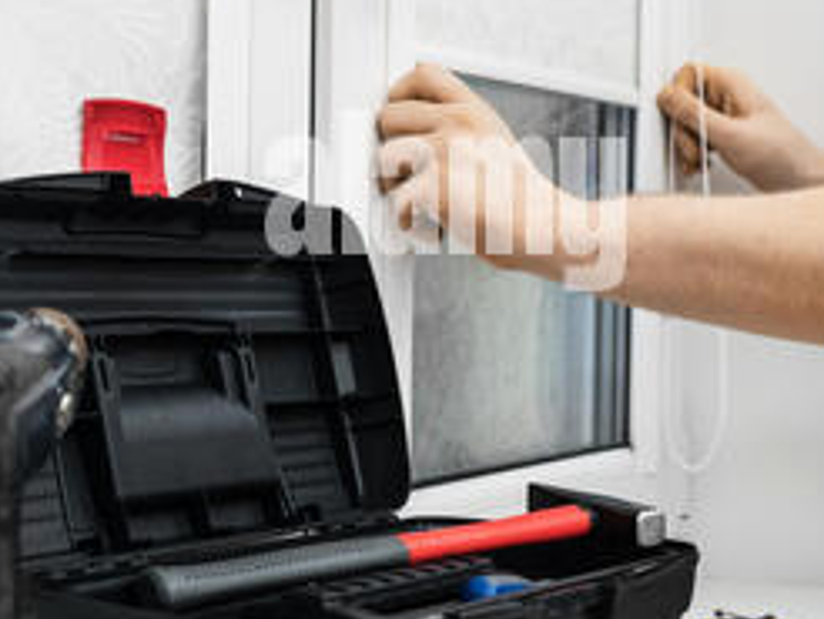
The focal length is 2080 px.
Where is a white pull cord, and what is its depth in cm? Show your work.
Position in the image: (671, 322)
Edges: (688, 506), (698, 65)
Apparent size = sqrt((698 - 688)**2 + (506 - 65)**2) = 441 px
True size ~ 39.7 cm
Distance from the camera = focal length * true size / apparent size = 2080 * 39.7 / 441 = 187.2 cm
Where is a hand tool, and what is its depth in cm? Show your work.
Position in the image: (356, 557)
Edges: (152, 590), (594, 520)
Apparent size = sqrt((594 - 152)**2 + (590 - 520)**2) = 448 px
True size ~ 23.9 cm
Distance from the camera = focal length * true size / apparent size = 2080 * 23.9 / 448 = 111.0 cm
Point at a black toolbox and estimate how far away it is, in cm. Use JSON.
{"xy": [256, 463], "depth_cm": 121.6}
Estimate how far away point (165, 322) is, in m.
1.210
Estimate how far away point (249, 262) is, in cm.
126.8
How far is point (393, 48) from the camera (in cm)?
145.0
